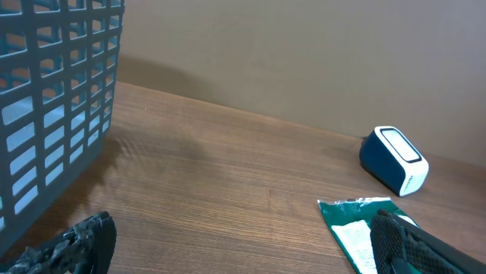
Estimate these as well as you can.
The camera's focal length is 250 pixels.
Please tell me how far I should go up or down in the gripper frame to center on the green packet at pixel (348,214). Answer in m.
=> down by 0.193m
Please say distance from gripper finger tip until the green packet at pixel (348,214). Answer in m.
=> ~0.326m
